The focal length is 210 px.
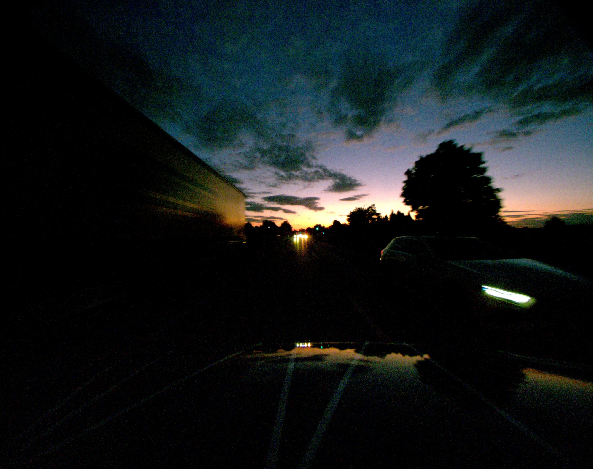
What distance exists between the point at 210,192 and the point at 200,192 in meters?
0.82

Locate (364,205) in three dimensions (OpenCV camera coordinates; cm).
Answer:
(2119, -1003, 6580)

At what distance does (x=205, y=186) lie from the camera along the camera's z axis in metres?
7.00

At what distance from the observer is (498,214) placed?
79.0ft

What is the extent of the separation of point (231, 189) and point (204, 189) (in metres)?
2.84

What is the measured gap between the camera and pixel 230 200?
9.68 m

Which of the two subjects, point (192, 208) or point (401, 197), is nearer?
point (192, 208)

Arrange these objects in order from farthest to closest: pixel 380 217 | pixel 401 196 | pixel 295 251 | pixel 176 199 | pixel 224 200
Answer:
pixel 380 217 > pixel 401 196 > pixel 295 251 > pixel 224 200 > pixel 176 199

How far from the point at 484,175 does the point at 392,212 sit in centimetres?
3796

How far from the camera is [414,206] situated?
1232 inches

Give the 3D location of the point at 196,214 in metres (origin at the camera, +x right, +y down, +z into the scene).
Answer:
(-3.08, -0.67, 6.37)

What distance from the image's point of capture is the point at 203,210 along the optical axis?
6.84 meters

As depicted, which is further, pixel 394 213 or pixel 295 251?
pixel 394 213

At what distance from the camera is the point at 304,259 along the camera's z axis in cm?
1323

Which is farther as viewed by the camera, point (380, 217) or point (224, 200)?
point (380, 217)

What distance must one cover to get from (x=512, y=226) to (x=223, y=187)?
284ft

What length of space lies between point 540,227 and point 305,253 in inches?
4050

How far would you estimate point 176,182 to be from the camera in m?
5.36

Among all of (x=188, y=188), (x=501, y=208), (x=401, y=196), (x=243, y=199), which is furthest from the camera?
(x=401, y=196)

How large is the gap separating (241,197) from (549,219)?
4266 inches

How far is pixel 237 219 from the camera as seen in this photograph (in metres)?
10.7

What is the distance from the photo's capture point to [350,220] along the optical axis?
249 feet

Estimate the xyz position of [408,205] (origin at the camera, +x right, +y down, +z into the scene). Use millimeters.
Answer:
(18040, -5145, 33969)
